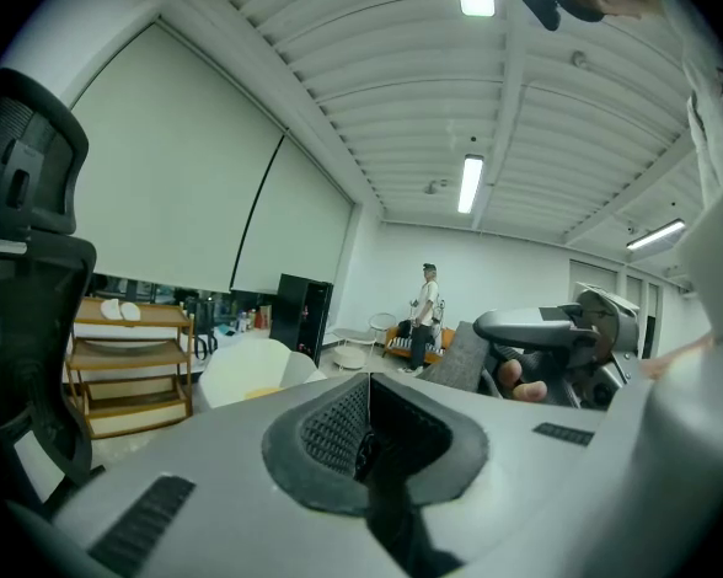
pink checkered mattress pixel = Not in frame.
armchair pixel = <250, 368>
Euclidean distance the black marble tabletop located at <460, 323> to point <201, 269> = Black marble tabletop not found.
